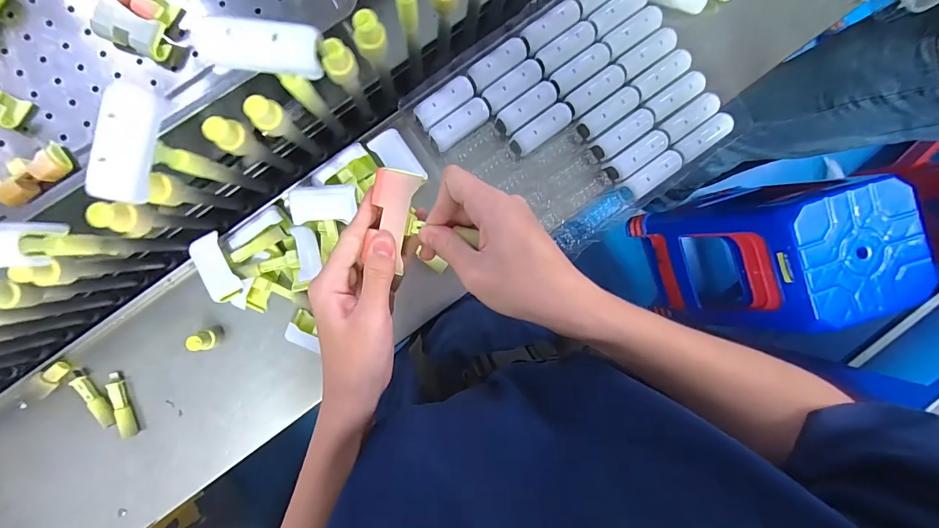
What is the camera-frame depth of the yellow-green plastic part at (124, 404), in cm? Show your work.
Opposite edges: (111, 372), (130, 436)
True size parallel to the image plane ~ 8.3 cm
Size in pixels = sqrt((130 - 111)**2 + (436 - 372)**2) = 67 px
Focal length ~ 400 px
Depth = focal length * true size / size in pixels = 400 * 8.3 / 67 = 49.6 cm
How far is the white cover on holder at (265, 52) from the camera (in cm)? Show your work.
Opposite edges: (190, 37), (317, 53)
True size parallel to the image plane ~ 8.4 cm
Size in pixels = sqrt((317 - 190)**2 + (53 - 37)**2) = 128 px
Depth = focal length * true size / size in pixels = 400 * 8.4 / 128 = 26.2 cm
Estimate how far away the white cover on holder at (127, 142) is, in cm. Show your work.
Opposite edges: (131, 82), (113, 201)
True size parallel to the image plane ~ 7.9 cm
Size in pixels = sqrt((131 - 113)**2 + (201 - 82)**2) = 120 px
Depth = focal length * true size / size in pixels = 400 * 7.9 / 120 = 26.3 cm
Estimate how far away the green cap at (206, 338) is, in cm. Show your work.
Opposite edges: (184, 346), (224, 333)
True size parallel to the image plane ~ 5.1 cm
Size in pixels = sqrt((224 - 184)**2 + (346 - 333)**2) = 42 px
Depth = focal length * true size / size in pixels = 400 * 5.1 / 42 = 48.6 cm
